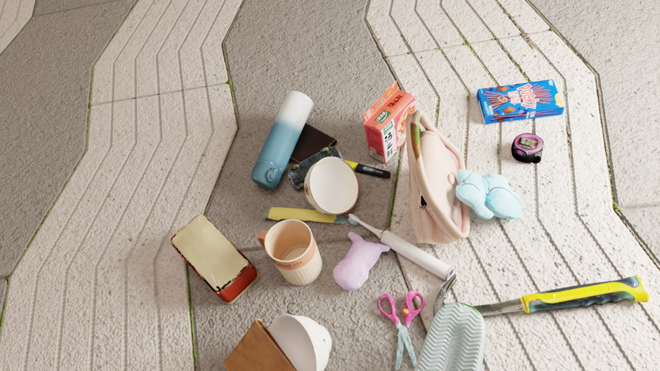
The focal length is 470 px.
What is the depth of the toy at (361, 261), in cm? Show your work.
Opposite edges: (368, 241), (348, 290)
Real span ~ 9.5 cm
Apparent span = sqrt((368 - 348)**2 + (290 - 241)**2) = 53 px
Depth = focal length * real span / apparent span = 470 * 9.5 / 53 = 84.2 cm
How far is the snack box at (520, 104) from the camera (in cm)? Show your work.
Opposite edges: (480, 106), (561, 96)
Real span ~ 17.2 cm
Apparent span = sqrt((561 - 480)**2 + (106 - 96)**2) = 82 px
Depth = focal length * real span / apparent span = 470 * 17.2 / 82 = 98.6 cm
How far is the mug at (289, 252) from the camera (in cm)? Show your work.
Opposite edges: (276, 223), (316, 279)
Real span ~ 12.3 cm
Apparent span = sqrt((316 - 276)**2 + (279 - 223)**2) = 69 px
Depth = focal length * real span / apparent span = 470 * 12.3 / 69 = 83.8 cm
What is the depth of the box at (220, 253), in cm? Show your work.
Opposite edges: (183, 226), (244, 291)
Real span ~ 16.8 cm
Apparent span = sqrt((244 - 183)**2 + (291 - 226)**2) = 89 px
Depth = focal length * real span / apparent span = 470 * 16.8 / 89 = 88.7 cm
